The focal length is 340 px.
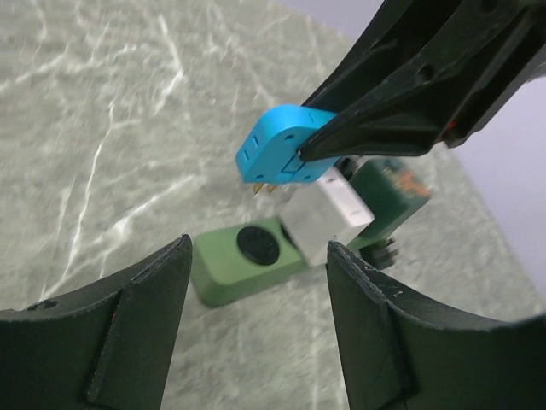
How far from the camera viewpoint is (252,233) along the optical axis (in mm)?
263

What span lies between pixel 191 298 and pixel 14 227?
0.397 ft

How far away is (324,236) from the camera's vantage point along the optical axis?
24.9cm

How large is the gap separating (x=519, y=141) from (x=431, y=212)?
1.020 feet

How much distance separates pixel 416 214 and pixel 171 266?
1.495ft

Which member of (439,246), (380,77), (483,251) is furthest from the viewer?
(483,251)

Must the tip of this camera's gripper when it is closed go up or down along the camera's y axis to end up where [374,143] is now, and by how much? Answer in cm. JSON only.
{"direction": "up", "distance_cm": 5.6}

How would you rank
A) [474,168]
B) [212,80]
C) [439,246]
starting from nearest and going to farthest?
[212,80]
[439,246]
[474,168]

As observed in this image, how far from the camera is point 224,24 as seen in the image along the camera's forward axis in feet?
1.505

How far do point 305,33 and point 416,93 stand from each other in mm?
505

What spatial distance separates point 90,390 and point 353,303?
0.073 metres

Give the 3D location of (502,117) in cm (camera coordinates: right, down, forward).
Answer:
(47.8, -18.6, 68.6)

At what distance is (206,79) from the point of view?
1.244 feet

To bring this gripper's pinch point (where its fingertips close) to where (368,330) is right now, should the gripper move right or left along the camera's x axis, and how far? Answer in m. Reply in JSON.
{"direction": "right", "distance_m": 0.031}

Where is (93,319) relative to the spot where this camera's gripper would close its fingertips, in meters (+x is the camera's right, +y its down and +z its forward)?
(-0.031, 0.006, -0.080)

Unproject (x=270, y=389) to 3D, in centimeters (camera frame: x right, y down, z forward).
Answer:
(-0.1, 13.5, 24.5)

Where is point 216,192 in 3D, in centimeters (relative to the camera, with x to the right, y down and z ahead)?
(-5.1, -1.3, 30.6)

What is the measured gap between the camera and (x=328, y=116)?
19.4cm

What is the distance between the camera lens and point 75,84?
0.279 m

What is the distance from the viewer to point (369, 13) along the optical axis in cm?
68.7

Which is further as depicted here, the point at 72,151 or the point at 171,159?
the point at 171,159

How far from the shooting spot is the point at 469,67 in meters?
0.150

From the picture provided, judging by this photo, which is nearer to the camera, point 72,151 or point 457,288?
point 72,151

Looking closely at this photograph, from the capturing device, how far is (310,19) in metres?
0.643

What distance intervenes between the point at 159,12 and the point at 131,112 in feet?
0.562

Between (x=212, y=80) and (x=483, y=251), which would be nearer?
(x=212, y=80)

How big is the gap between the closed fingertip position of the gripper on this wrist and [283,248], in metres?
0.122
